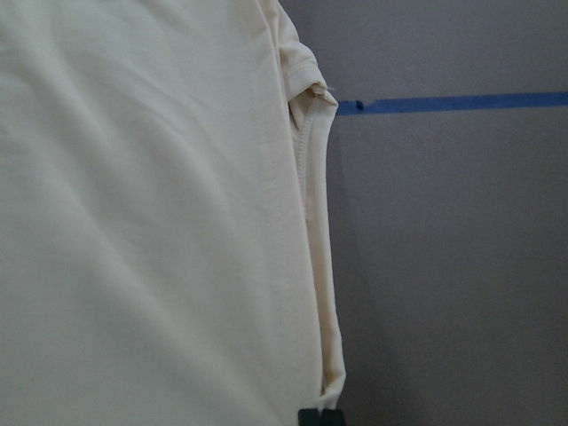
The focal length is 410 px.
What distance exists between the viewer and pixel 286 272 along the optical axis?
0.197 meters

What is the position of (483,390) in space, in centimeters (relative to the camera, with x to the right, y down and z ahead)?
(9.0, 8.1, 18.6)

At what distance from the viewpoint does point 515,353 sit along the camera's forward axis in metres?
0.191

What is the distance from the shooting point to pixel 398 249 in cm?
21.3

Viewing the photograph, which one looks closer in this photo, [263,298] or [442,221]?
[263,298]

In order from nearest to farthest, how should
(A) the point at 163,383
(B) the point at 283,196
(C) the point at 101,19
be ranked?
(A) the point at 163,383 < (B) the point at 283,196 < (C) the point at 101,19

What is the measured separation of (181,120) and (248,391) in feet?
0.497

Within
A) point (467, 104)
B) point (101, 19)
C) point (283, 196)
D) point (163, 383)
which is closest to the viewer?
point (163, 383)

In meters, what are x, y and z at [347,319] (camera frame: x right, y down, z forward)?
(0.030, 0.053, 0.201)

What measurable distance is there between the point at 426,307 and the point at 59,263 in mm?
182

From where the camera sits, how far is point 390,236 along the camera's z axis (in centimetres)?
21.6

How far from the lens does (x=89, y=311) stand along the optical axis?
0.194m

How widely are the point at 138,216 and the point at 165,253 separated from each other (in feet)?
0.086

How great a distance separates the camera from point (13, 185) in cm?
22.1

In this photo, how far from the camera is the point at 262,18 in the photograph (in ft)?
0.845

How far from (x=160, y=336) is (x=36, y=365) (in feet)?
0.182

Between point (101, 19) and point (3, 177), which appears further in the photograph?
point (101, 19)

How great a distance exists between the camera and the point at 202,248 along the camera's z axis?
0.212 metres

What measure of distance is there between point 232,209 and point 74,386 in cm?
10.9

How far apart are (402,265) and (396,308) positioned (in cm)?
2.2

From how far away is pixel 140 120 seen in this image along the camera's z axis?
238 mm

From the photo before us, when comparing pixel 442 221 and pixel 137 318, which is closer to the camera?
pixel 137 318

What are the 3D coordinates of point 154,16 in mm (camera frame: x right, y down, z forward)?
(-86, -129, 270)
